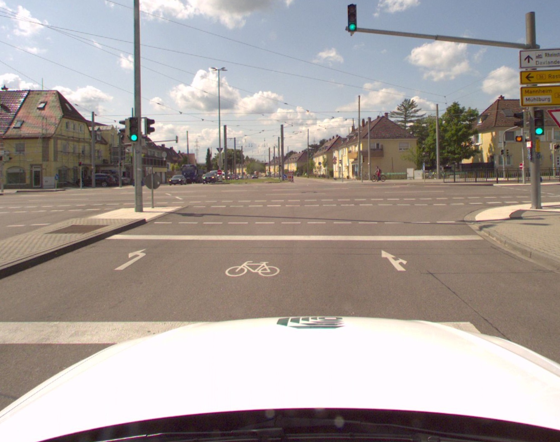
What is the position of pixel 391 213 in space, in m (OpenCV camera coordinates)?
(3.60, -0.26, 12.68)

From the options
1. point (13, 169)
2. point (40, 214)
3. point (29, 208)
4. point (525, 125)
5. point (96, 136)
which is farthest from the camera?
point (96, 136)

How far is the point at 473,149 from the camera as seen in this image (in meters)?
45.8

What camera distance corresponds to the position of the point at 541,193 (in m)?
17.8

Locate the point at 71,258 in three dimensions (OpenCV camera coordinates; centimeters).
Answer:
(-347, 59, 716)

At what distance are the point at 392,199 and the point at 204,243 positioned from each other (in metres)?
10.7

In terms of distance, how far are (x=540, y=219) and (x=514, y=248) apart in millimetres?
3647

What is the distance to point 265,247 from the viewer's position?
787 centimetres

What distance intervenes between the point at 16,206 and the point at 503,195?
2173 cm

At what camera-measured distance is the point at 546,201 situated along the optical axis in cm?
1473

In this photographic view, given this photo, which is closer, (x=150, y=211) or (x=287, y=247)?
(x=287, y=247)

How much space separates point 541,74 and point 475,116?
125ft

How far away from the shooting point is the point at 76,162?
55.2m

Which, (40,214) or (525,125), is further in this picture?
(525,125)

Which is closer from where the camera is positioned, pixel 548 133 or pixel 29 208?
pixel 29 208

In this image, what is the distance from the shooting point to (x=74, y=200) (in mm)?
20381

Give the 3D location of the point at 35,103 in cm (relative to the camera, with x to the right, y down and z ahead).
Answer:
(-3141, -1509, 5244)

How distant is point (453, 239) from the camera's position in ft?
27.8

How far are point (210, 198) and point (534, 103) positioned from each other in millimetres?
13648

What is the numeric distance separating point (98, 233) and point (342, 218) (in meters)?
6.36

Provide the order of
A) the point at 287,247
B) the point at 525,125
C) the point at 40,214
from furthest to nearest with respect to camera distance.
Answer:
the point at 525,125, the point at 40,214, the point at 287,247

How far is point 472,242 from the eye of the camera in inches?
317

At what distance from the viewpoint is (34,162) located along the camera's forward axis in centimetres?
4967
